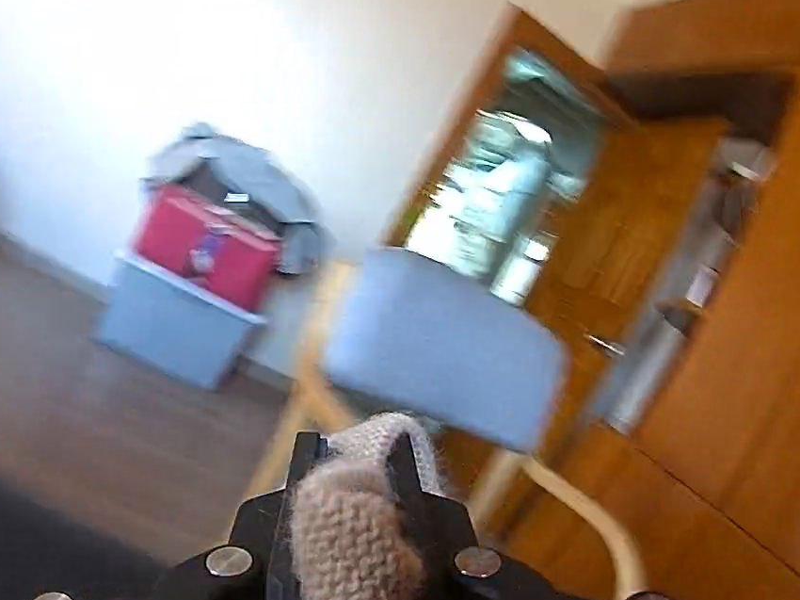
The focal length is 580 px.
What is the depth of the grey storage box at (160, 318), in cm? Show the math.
True size ≈ 51.7 cm
Edge pixels: (110, 295), (237, 353)
Size in pixels = √((237 - 110)² + (353 - 295)²) = 140 px
Distance = focal length × true size / size in pixels = 580 × 51.7 / 140 = 214.2 cm
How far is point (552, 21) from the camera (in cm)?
246.6
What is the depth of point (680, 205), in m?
2.04
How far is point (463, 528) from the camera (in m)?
0.09
